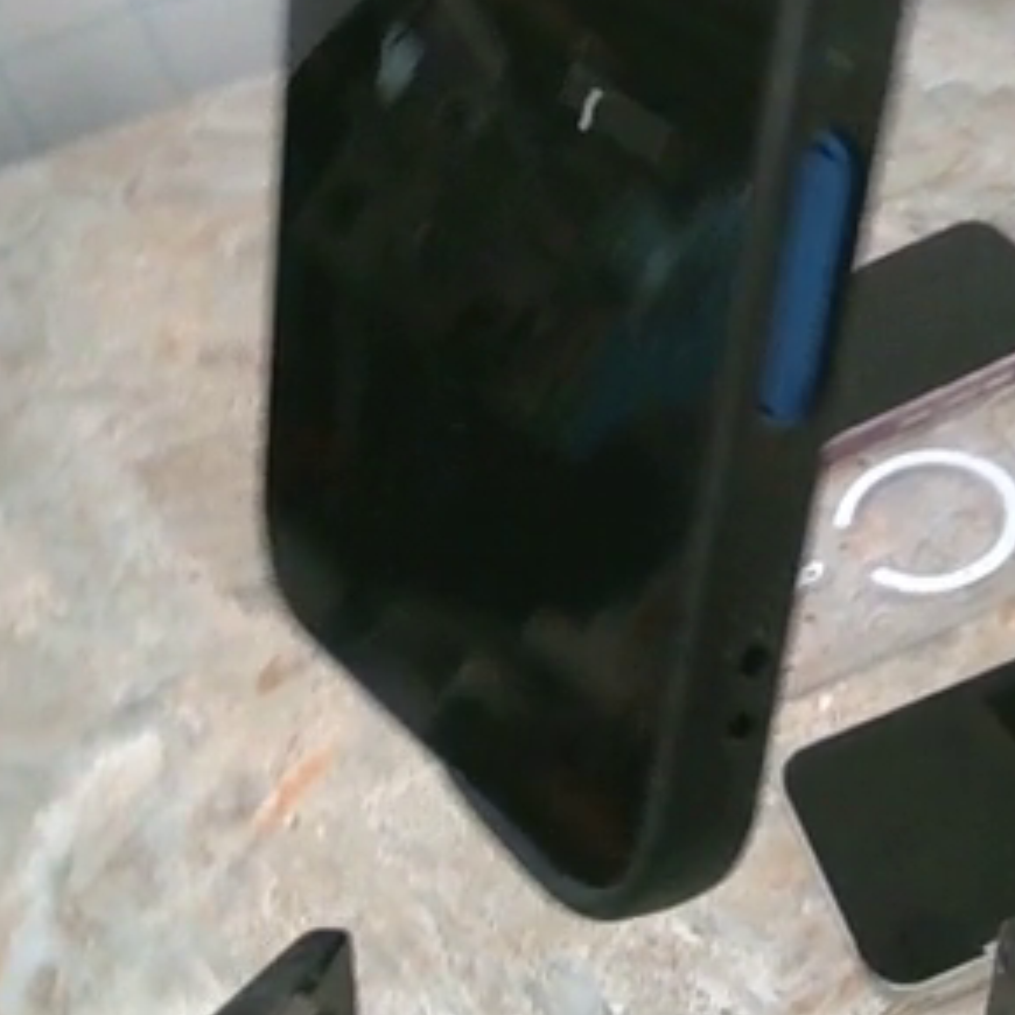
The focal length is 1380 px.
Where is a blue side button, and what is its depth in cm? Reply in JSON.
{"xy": [824, 208], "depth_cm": 8.4}
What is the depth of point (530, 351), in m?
0.10
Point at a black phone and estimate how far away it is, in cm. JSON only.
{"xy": [950, 306], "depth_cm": 45.3}
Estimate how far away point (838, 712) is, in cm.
36.8
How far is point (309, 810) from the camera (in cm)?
38.2
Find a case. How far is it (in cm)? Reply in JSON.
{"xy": [995, 488], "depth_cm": 40.7}
